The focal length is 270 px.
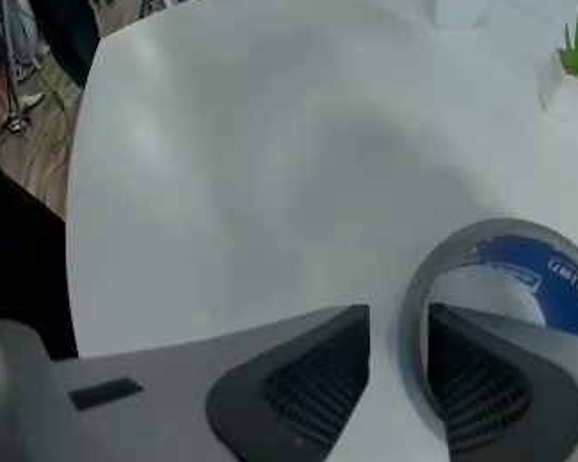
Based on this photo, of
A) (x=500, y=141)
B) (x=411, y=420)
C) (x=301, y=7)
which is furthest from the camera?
(x=301, y=7)

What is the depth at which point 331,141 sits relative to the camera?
0.183 metres

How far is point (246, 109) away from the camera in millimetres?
215

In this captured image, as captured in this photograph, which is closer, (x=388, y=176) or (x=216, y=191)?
(x=388, y=176)

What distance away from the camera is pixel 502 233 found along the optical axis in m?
0.088

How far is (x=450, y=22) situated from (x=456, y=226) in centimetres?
24.8

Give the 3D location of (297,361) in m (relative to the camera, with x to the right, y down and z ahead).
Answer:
(0.001, 0.035, 0.073)

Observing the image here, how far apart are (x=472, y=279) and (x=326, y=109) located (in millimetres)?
161

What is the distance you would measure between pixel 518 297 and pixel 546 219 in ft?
0.199

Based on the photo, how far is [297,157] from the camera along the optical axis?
0.184m

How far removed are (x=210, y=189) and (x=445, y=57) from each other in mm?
240

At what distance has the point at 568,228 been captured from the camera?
111 mm

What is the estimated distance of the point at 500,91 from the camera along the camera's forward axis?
163 mm

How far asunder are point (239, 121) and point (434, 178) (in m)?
0.156

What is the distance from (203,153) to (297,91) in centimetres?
9.1

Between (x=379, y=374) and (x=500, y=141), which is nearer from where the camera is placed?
(x=379, y=374)

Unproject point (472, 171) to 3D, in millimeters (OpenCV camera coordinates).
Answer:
(119, -37, 146)

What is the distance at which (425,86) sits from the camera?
18.3 cm

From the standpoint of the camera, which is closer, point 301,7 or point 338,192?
point 338,192

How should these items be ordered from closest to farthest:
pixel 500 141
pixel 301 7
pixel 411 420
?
pixel 411 420 < pixel 500 141 < pixel 301 7

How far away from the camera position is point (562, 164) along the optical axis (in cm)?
12.4

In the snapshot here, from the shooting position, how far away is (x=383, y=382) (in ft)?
0.403

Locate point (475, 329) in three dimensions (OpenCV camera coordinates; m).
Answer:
(0.061, 0.038, 0.078)
